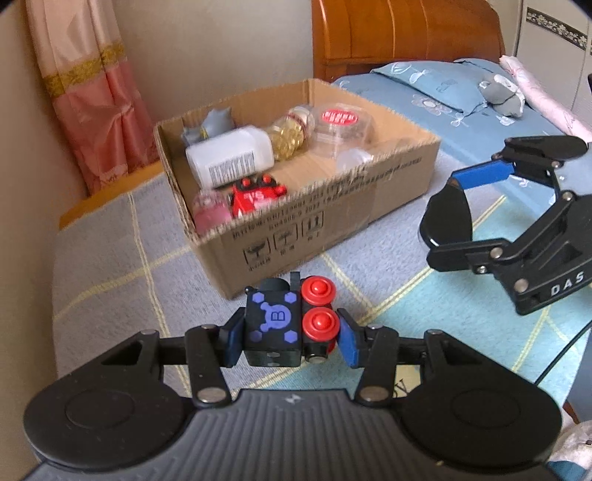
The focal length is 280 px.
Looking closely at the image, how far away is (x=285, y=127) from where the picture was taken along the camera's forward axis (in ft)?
0.968

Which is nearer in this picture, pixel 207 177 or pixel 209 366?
pixel 209 366

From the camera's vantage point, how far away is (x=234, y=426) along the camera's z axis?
0.159 feet

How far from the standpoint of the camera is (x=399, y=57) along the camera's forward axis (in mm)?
946

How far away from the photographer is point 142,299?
0.221m

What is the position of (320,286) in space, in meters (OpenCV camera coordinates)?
(0.014, 0.020, 0.142)

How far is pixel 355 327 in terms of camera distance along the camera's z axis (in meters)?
0.112

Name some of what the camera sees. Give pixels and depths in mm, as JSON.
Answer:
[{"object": "cardboard box", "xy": [333, 221], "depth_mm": 224}, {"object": "white bottle", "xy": [229, 157], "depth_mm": 260}, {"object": "red toy vehicle", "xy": [255, 195], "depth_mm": 230}, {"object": "golden jar", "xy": [291, 134], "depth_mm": 300}, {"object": "black toy train", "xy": [286, 326], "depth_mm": 129}, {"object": "striped blanket", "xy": [110, 266], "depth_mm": 244}]

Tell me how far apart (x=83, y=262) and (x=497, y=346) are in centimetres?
42.7

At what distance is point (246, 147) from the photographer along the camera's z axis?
266mm

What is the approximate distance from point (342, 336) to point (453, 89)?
1.010 meters

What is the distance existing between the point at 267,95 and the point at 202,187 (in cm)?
19.6

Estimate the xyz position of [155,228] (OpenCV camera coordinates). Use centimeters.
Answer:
(-15.3, -2.2, 27.8)

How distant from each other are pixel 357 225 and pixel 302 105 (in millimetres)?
201

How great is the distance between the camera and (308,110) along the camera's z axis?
1.077 ft

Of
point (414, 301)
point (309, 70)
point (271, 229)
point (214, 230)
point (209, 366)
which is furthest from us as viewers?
point (309, 70)

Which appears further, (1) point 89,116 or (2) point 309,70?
(2) point 309,70

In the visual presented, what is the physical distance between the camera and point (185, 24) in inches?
25.91
